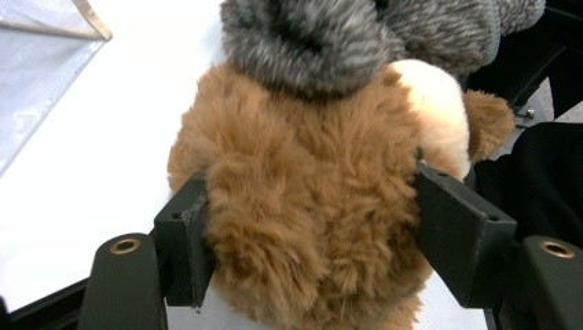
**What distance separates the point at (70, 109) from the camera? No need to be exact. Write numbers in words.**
twenty-three centimetres

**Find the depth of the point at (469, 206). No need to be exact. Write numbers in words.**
seven centimetres

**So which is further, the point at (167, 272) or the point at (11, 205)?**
the point at (11, 205)

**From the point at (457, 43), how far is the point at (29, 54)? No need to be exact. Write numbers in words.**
thirty-three centimetres

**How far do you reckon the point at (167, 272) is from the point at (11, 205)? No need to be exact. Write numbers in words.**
eighteen centimetres

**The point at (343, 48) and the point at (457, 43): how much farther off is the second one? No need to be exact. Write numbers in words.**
three centimetres

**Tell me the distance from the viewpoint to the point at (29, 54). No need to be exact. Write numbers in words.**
twenty-six centimetres

